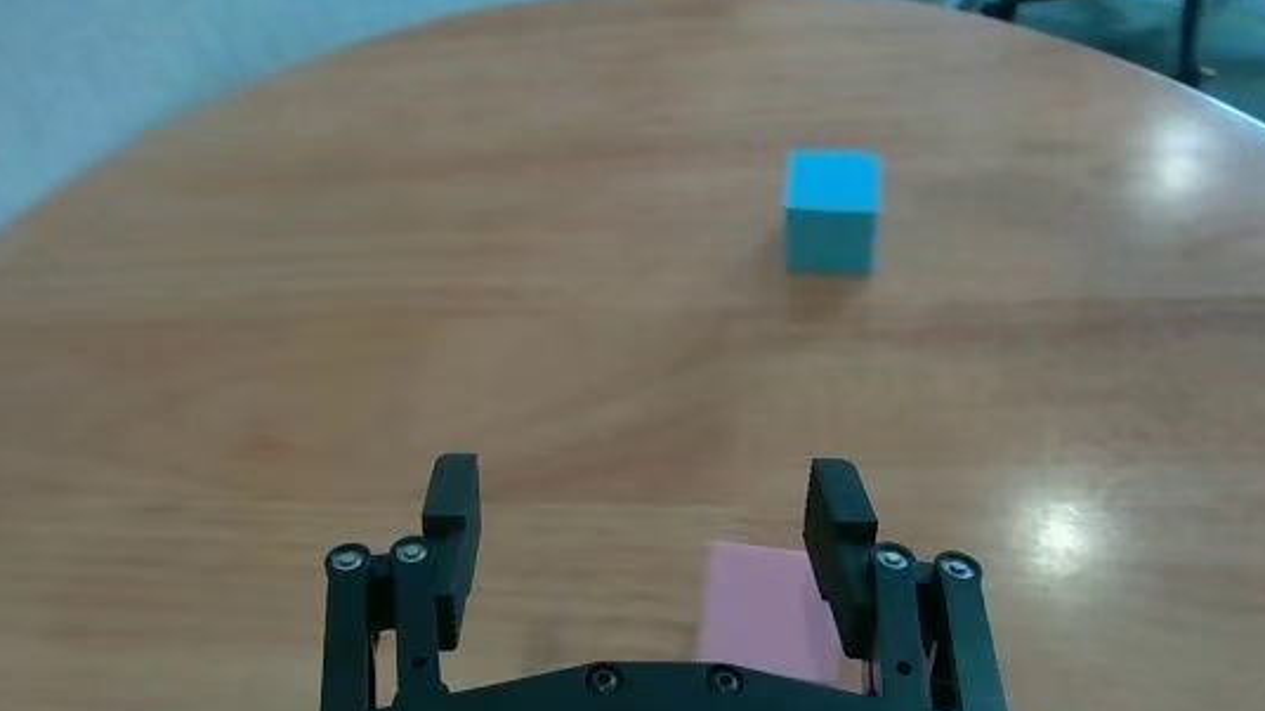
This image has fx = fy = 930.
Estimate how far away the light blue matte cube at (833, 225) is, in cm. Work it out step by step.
True size ≈ 4.2 cm
Opposite edges: (833, 149), (833, 272)
Apparent size = 272 - 149 = 123 px
Depth = focal length × true size / apparent size = 930 × 4.2 / 123 = 31.8 cm
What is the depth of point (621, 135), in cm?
39.6
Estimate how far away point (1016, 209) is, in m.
0.330
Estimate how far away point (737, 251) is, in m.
0.336
